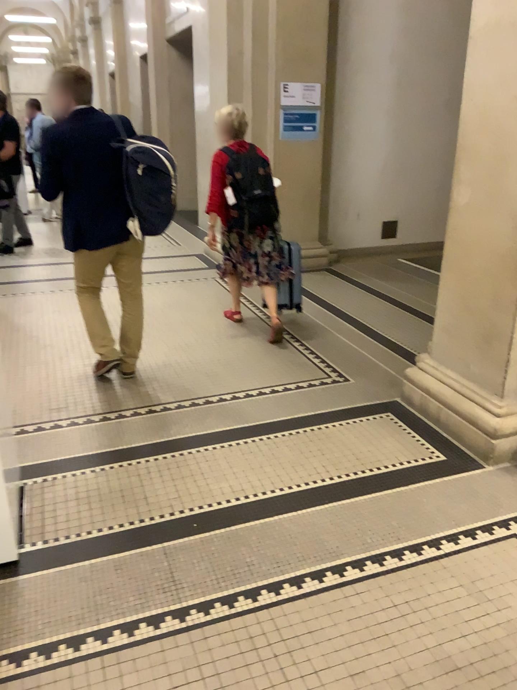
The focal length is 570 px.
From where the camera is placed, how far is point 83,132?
2.95 meters

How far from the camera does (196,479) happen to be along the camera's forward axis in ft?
8.28

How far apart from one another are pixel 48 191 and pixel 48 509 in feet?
5.36

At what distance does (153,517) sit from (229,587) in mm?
483

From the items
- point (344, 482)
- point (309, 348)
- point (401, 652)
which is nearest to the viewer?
point (401, 652)

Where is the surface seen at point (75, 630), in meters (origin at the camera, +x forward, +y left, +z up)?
(1.76, 0.57, -0.88)

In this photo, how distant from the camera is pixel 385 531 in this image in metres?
2.22

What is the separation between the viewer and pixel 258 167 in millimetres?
3816

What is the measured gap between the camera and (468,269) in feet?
8.89

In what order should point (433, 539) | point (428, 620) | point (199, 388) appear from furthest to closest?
point (199, 388) > point (433, 539) > point (428, 620)

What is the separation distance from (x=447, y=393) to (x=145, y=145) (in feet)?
6.50

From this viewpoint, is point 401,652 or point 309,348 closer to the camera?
point 401,652

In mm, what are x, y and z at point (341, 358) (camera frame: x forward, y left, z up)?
(3820, -548, -103)

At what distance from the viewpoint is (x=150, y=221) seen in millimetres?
3084

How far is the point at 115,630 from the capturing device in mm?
1767

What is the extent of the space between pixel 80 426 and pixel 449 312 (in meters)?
1.96

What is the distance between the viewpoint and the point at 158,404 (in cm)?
319

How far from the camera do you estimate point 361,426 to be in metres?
2.99

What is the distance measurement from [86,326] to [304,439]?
147 cm

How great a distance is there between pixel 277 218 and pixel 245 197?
2.25 ft

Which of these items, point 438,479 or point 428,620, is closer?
point 428,620

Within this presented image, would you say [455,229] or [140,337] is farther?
[140,337]

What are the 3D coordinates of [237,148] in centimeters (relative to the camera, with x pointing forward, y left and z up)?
(384, 15, 130)
